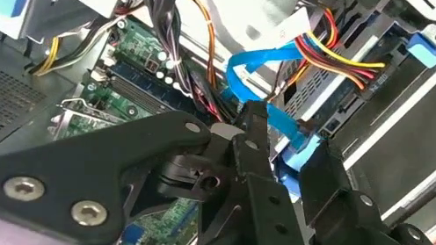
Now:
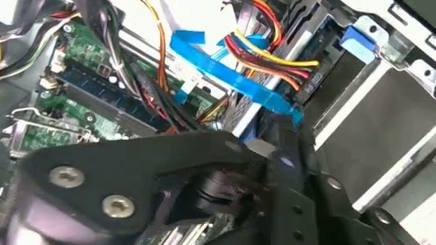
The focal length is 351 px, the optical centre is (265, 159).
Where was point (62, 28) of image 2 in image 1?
[117, 24]
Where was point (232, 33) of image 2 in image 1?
[304, 34]
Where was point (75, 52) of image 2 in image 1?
[125, 47]
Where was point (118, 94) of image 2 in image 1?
[163, 89]
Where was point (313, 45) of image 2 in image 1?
[376, 48]
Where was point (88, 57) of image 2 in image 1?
[137, 52]
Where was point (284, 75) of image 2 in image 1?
[350, 75]
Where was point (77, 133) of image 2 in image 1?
hidden
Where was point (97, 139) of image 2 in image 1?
hidden
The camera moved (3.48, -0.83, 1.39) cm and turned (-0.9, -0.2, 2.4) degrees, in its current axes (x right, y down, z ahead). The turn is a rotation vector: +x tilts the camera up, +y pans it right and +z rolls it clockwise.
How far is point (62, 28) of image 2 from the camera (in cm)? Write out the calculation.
Same point in image 1: (117, 24)
Lens distortion: small
With the camera's turn undone = (117, 24) rotated by (0.9, 0.2, -2.4) degrees = (112, 24)
Disparity in x = 112 − 62 = 50 px
Pixels from centre = 112 − 265 = -153 px
Depth = (focal length × move right − pixels from centre × move ahead) ÷ disparity = (351 × 3.48 − (-153) × 1.39) ÷ 50 = (1221.48 − (-212.67)) ÷ 50 = 1434.15 ÷ 50 = 28.7 cm
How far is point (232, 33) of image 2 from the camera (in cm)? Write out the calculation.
Same point in image 1: (304, 34)
Lens distortion: small
With the camera's turn undone = (304, 34) rotated by (0.9, 0.2, -2.4) degrees = (300, 26)
Disparity in x = 300 − 232 = 68 px
Pixels from centre = 300 − 265 = 35 px
Depth = (focal length × move right − pixels from centre × move ahead) ÷ disparity = (351 × 3.48 − 35 × 1.39) ÷ 68 = (1221.48 − 48.65) ÷ 68 = 1172.83 ÷ 68 = 17.2 cm
